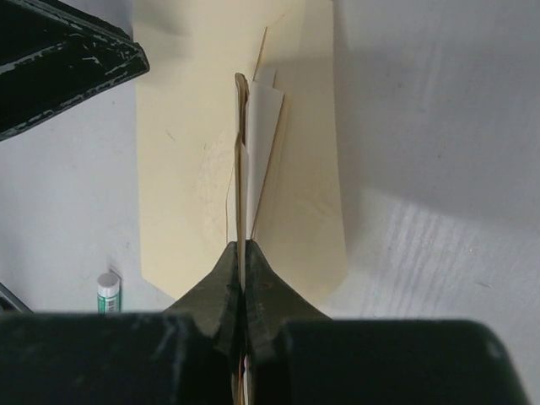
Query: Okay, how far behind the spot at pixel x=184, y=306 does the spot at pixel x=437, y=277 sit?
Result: 0.091m farther.
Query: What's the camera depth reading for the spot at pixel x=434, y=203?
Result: Looks like 0.161m.
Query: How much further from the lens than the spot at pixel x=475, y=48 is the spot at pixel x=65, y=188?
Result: Something like 0.191m.
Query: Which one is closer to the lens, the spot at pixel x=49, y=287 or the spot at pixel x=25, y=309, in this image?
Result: Looks like the spot at pixel x=49, y=287.
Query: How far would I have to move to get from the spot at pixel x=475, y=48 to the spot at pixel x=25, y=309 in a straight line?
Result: Estimated: 0.604m.
